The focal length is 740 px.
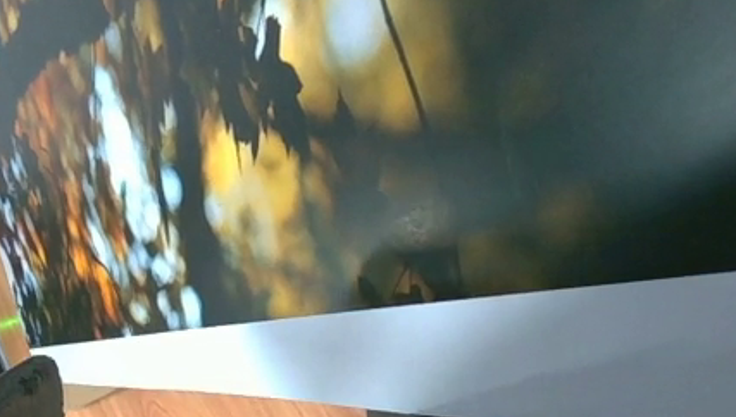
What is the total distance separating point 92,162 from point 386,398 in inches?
5.07

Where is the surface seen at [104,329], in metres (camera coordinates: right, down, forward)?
(-0.087, 0.040, 0.232)

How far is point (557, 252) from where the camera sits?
8.9 centimetres

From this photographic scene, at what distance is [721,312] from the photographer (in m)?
0.076

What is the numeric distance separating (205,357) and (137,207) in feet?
0.147

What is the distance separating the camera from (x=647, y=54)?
0.076 meters

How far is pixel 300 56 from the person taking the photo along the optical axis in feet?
0.389

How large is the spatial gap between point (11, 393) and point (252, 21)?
0.239ft

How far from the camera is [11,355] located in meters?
0.387

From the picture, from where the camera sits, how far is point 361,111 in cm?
11.1

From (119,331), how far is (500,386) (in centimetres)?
15.5

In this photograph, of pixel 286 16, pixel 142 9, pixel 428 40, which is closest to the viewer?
pixel 428 40

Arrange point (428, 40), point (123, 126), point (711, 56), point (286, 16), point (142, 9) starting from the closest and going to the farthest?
1. point (711, 56)
2. point (428, 40)
3. point (286, 16)
4. point (142, 9)
5. point (123, 126)

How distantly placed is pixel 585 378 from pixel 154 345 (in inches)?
5.52

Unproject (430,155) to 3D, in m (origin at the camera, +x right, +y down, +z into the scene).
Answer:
(0.008, -0.007, 0.102)

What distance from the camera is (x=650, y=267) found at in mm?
81

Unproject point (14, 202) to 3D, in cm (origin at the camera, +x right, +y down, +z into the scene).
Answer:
(-14.5, -0.3, 28.6)

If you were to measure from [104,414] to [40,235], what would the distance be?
0.079 metres

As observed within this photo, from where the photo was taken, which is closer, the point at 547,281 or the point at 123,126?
the point at 547,281

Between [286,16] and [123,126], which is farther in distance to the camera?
[123,126]

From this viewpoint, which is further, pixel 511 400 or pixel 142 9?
pixel 142 9

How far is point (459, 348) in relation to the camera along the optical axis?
4.07 inches

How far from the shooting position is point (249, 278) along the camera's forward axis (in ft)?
0.489
